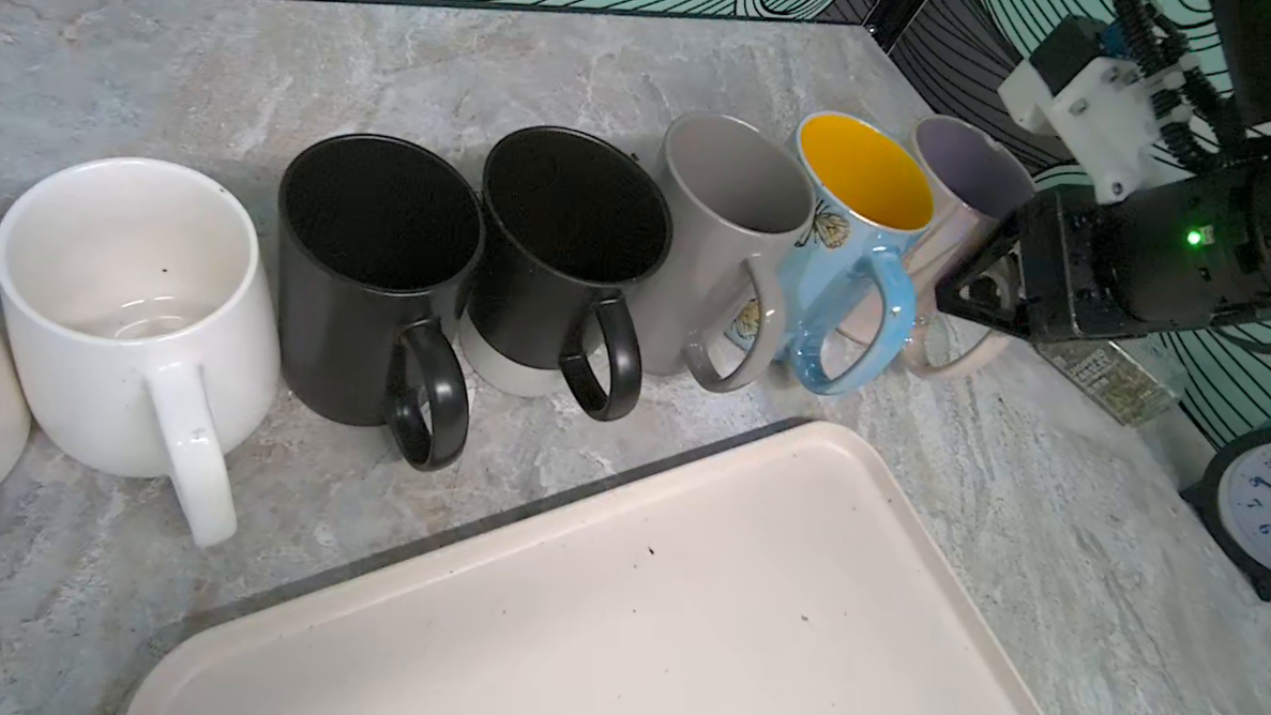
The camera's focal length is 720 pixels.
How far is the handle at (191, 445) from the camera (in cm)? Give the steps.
Real span ~ 6.3 cm
Opposite edges: (170, 364), (217, 542)
Apparent span = sqrt((217 - 170)**2 + (542 - 364)**2) = 184 px
Depth = focal length * real span / apparent span = 720 * 6.3 / 184 = 24.7 cm
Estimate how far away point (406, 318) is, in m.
0.28
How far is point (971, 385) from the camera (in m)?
0.50
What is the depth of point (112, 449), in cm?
26.7
